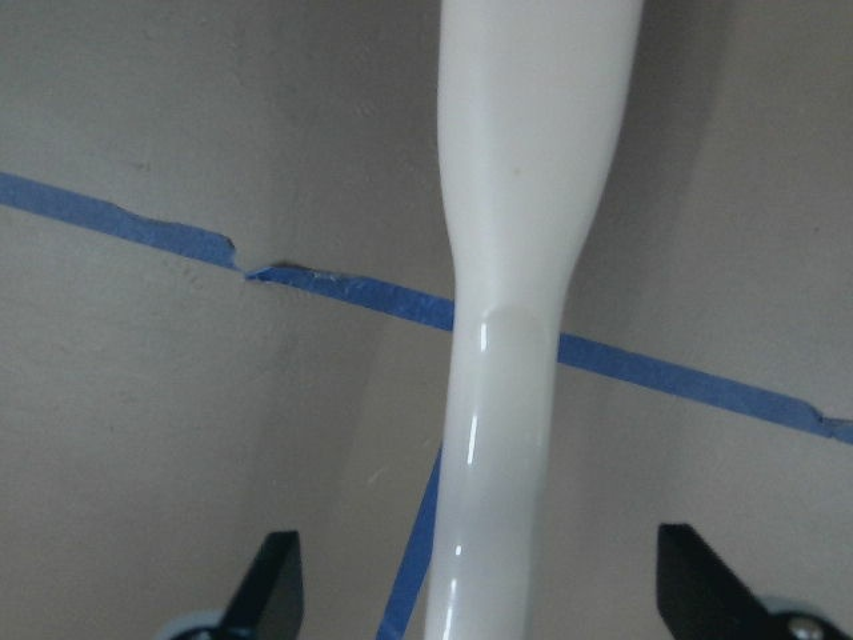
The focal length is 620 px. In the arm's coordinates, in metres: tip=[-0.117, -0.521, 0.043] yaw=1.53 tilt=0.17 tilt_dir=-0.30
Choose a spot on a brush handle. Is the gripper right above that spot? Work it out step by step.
Brush handle: pixel (535, 72)
Spot straight below the gripper: (475, 544)
Gap right in the picture ~ 0.012 m
Gap up in the picture ~ 0.113 m
Picture right, in the arm's axes = (cos(yaw), sin(yaw)) = (cos(1.53), sin(1.53)) = (0.041, 0.999)
Picture up, in the arm's axes = (-sin(yaw), cos(yaw)) = (-0.999, 0.041)
Move = gap right * picture right + gap up * picture up = 0.012 * (0.041, 0.999) + 0.113 * (-0.999, 0.041) = (-0.112, 0.017) m
Goal = tip + move = (-0.117, -0.521) + (-0.112, 0.017) = (-0.229, -0.504) m
Distance to move = sqrt((-0.112)**2 + 0.017**2) = 0.113 m
Lined up (within 0.02 m)? 0.113 >= 0.02, so no
